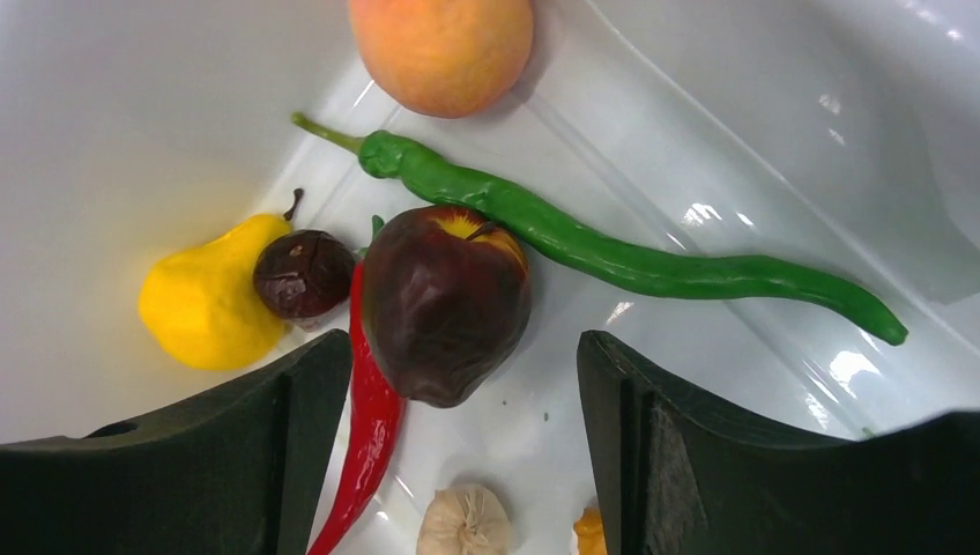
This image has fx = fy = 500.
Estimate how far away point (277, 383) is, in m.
0.099
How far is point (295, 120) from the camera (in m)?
0.265
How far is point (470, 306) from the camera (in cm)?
19.0
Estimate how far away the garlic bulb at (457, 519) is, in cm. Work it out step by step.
Actual span ≈ 4.0 cm
Opposite edges: (423, 519), (507, 519)
Span in pixels = 507 - 423 = 84 px
Distance from the camera = focal length × actual span / span in pixels = 500 × 4.0 / 84 = 23.8 cm
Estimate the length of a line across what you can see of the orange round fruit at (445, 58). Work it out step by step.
Actual span ≈ 6.7 cm
Opposite edges: (362, 58), (528, 58)
Span in pixels = 528 - 362 = 166 px
